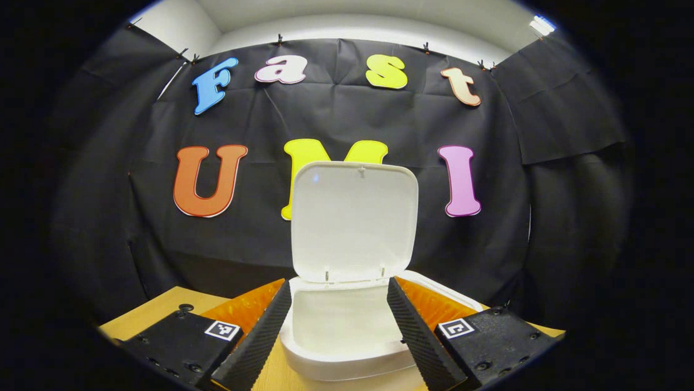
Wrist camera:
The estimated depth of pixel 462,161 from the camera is 625 mm.
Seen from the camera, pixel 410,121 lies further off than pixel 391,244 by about 376 mm.
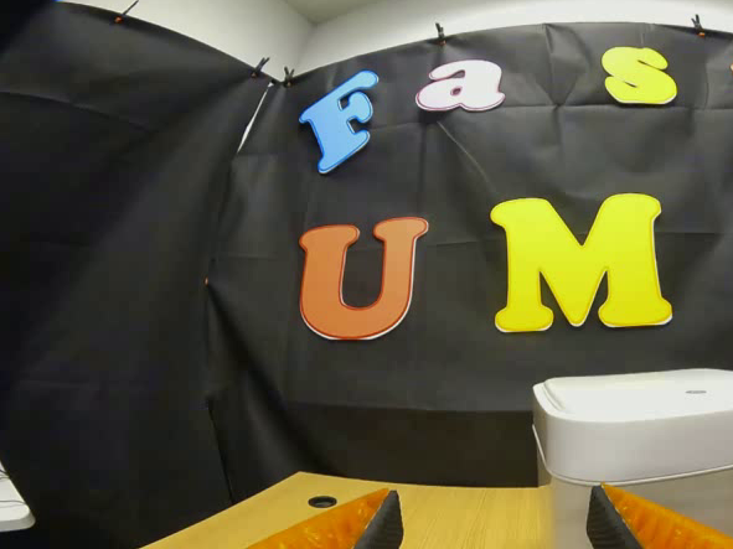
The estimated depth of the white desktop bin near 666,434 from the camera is 138 mm.
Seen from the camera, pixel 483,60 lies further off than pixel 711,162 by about 312 mm.
